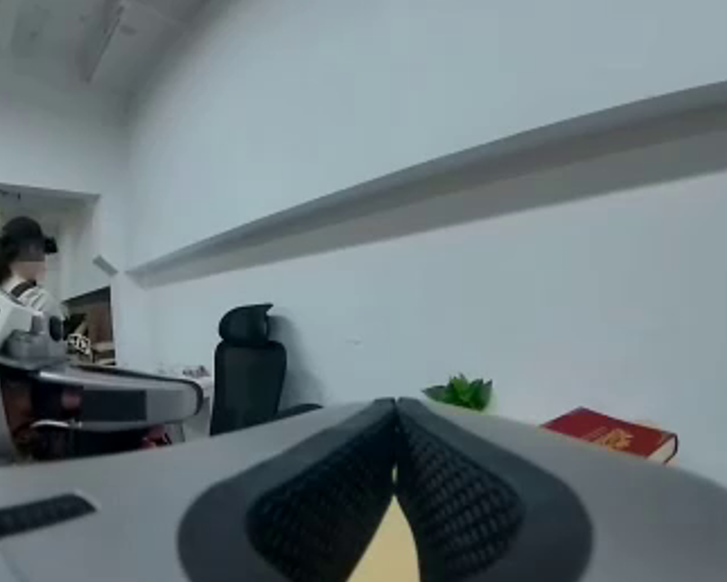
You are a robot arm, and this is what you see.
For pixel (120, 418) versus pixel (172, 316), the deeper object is pixel (172, 316).
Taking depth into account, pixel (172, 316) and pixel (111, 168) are 62.2in apart.
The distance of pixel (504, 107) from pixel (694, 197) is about 20.6in.
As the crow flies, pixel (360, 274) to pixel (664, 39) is 44.4in.
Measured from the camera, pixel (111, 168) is 102.5in away.
